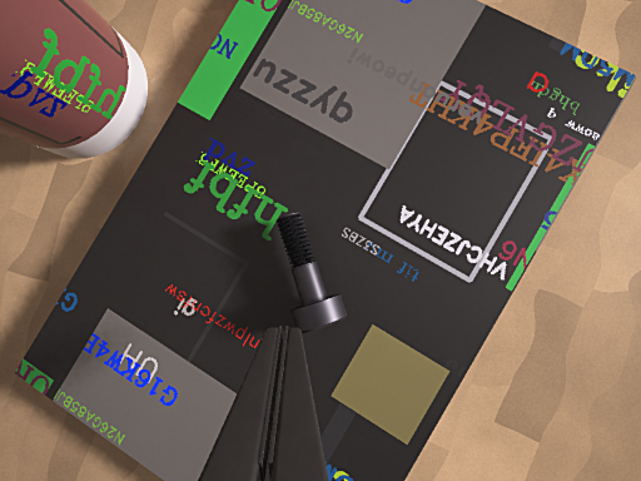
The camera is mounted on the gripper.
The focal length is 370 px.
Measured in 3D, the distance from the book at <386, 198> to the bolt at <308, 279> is 4 cm.
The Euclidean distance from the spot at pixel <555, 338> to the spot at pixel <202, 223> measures 15 cm.
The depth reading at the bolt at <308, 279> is 13 cm.
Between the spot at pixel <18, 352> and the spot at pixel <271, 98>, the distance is 16 cm.
